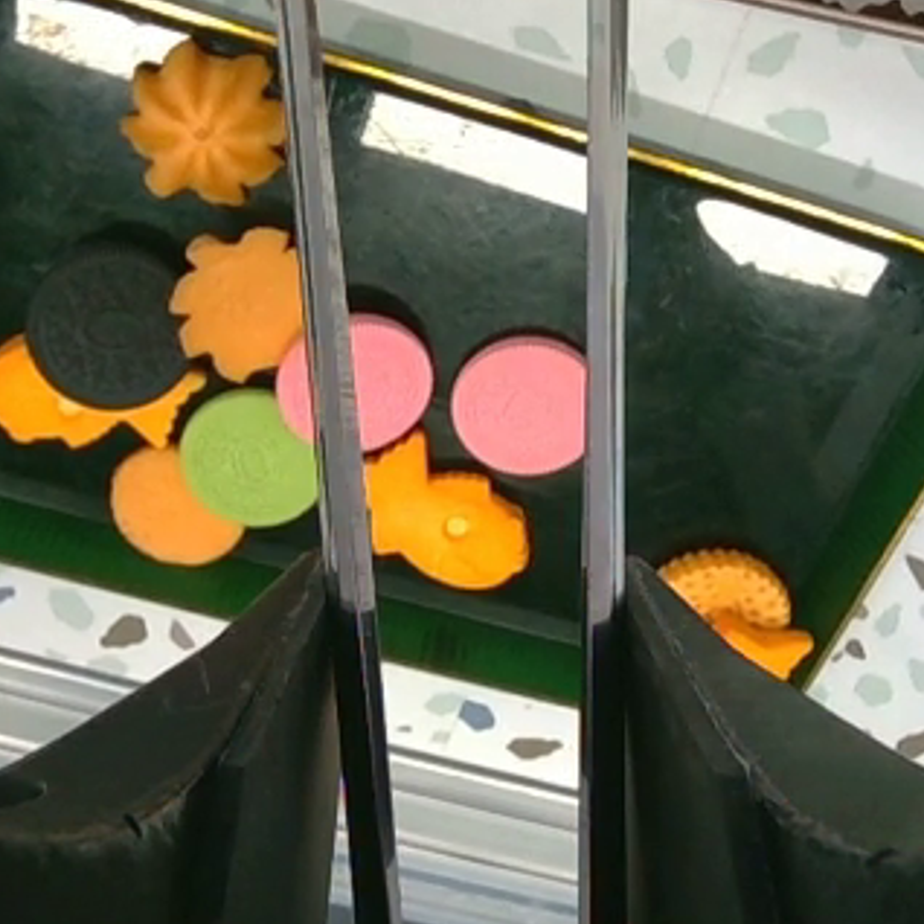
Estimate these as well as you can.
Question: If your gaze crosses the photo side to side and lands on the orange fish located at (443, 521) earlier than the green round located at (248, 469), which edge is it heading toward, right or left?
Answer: left

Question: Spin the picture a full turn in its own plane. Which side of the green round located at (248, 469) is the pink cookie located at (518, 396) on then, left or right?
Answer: right

